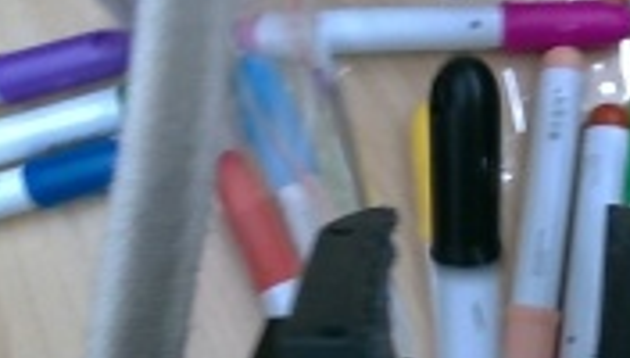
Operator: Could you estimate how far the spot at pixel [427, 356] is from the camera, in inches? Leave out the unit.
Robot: 10.0
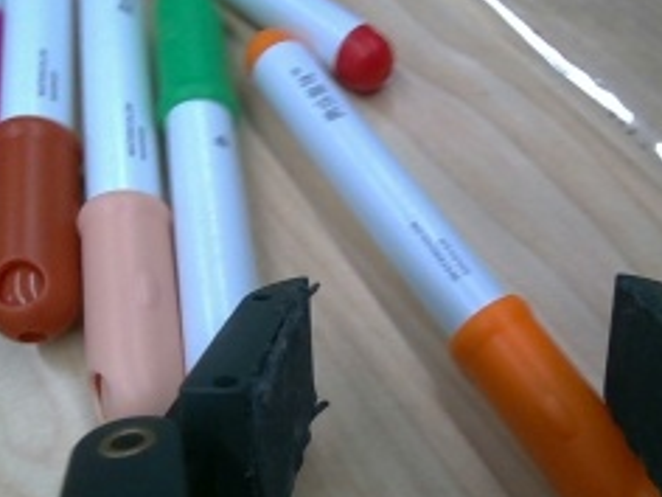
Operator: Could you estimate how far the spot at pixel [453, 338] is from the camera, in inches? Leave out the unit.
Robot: 4.3
